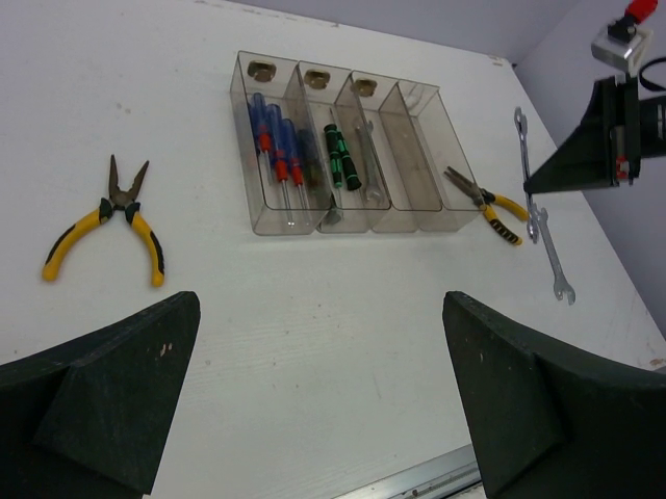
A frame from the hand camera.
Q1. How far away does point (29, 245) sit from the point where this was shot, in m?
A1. 0.362 meters

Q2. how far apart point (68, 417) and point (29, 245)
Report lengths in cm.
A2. 36.4 centimeters

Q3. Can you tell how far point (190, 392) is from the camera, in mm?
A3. 361 millimeters

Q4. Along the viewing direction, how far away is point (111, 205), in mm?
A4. 400 millimeters

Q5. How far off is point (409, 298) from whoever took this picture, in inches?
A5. 19.8 inches

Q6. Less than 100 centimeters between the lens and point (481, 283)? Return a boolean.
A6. true

